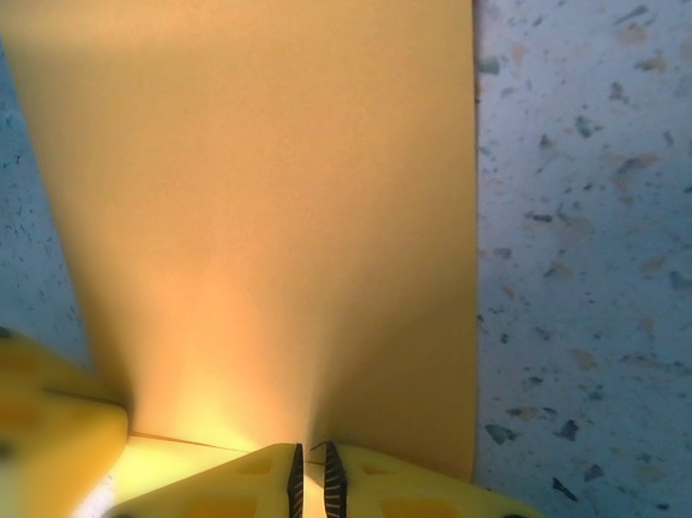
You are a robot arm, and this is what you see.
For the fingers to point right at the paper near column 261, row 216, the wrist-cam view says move up.
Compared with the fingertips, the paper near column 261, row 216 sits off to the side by 1.0 cm to the left.
